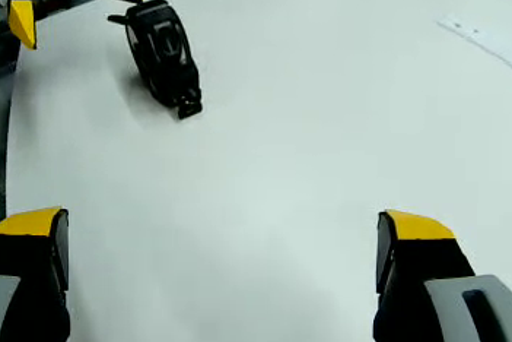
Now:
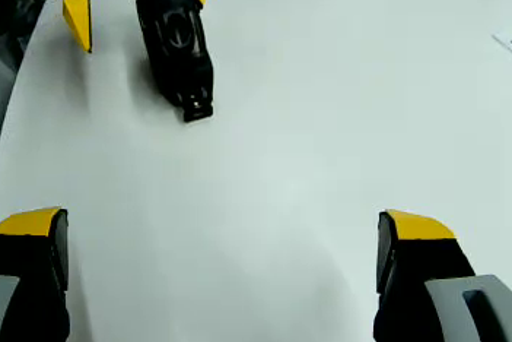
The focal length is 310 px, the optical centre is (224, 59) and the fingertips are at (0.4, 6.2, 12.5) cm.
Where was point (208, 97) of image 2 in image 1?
[197, 96]
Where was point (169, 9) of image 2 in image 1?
[159, 23]
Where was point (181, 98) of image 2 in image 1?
[174, 99]
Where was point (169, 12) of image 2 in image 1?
[159, 25]
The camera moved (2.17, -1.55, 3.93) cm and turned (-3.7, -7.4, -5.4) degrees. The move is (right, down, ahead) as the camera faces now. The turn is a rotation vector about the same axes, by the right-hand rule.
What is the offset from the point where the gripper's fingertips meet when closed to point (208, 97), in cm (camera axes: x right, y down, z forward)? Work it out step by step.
In image 1: (197, 96)
Lens distortion: small
Without the rotation = (197, 96) rotated by (3.7, 7.4, 5.4) degrees = (235, 75)
Parallax in x = 235 - 208 = 27 px
Pixels from centre = 235 - 224 = 11 px
Depth = (focal length * move right - pixels from centre * move ahead) / parallax = (310 * 2.17 - 11 * 3.93) / 27 = (672.7 - 43.23) / 27 = 629.47 / 27 = 23.3 cm
Right of the camera = (x - centre x) * depth / focal length = (208 - 224) * 23.3 / 310 = -1.2 cm
Down from the camera = (y - centre y) * depth / focal length = (97 - 59) * 23.3 / 310 = 2.9 cm
From the fingertips = (right, down, depth) - fingertips = (-1.2, 2.9, 23.3) - (0.4, 6.2, 12.5) = (-1.6, -3.3, 10.8) cm
Between the fingers? no
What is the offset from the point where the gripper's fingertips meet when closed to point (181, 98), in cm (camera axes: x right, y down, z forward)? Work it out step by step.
In image 1: (174, 99)
Lens distortion: small
Without the rotation = (174, 99) rotated by (3.7, 7.4, 5.4) degrees = (212, 75)
Parallax in x = 212 - 181 = 31 px
Pixels from centre = 212 - 224 = -12 px
Depth = (focal length * move right - pixels from centre * move ahead) / parallax = (310 * 2.17 - (-12) * 3.93) / 31 = (672.7 - (-47.16)) / 31 = 719.86 / 31 = 23.2 cm
Right of the camera = (x - centre x) * depth / focal length = (181 - 224) * 23.2 / 310 = -3.2 cm
Down from the camera = (y - centre y) * depth / focal length = (98 - 59) * 23.2 / 310 = 2.9 cm
From the fingertips = (right, down, depth) - fingertips = (-3.2, 2.9, 23.2) - (0.4, 6.2, 12.5) = (-3.6, -3.3, 10.7) cm
Between the fingers? no
